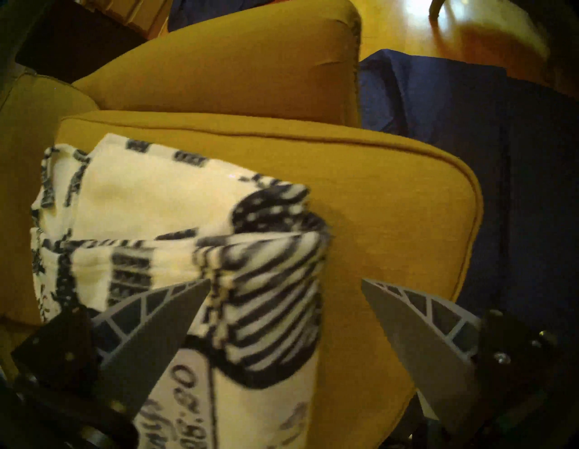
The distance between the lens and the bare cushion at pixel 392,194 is 6.4in.
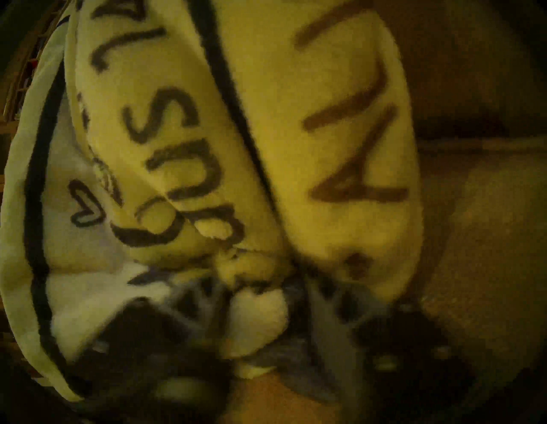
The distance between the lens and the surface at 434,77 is 2.4in.
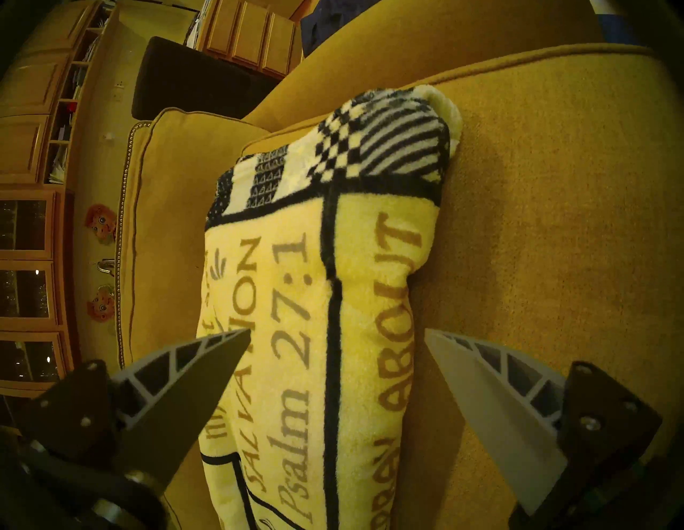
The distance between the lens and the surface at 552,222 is 5.2in.
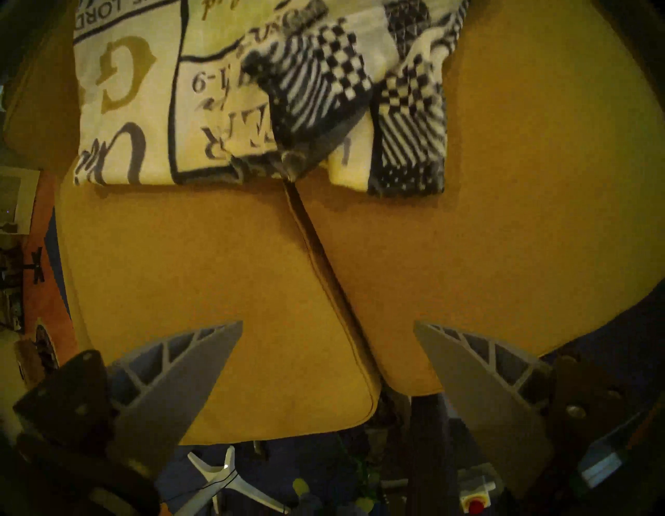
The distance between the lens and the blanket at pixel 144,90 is 12.3in.
